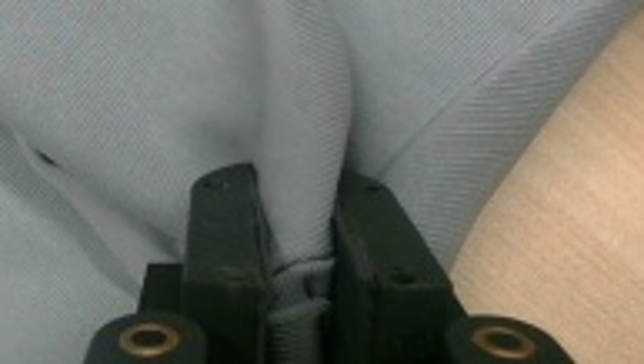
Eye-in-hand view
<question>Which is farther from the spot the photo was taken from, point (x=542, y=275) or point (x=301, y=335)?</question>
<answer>Point (x=542, y=275) is farther.</answer>
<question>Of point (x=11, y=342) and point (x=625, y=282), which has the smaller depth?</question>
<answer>Point (x=11, y=342) sits closer.</answer>
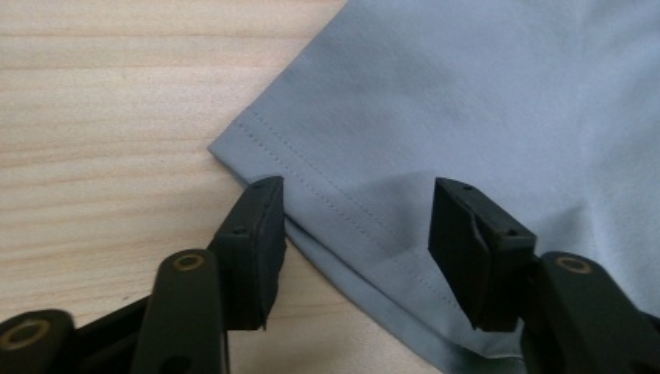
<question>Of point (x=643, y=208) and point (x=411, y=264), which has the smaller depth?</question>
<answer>Point (x=411, y=264) sits closer.</answer>
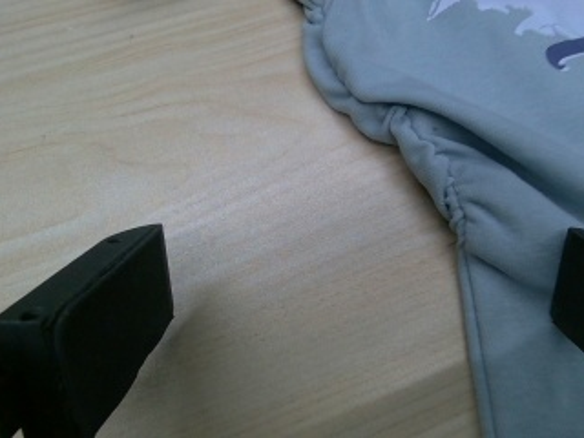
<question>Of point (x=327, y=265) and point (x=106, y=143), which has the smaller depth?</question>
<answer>Point (x=327, y=265) sits closer.</answer>
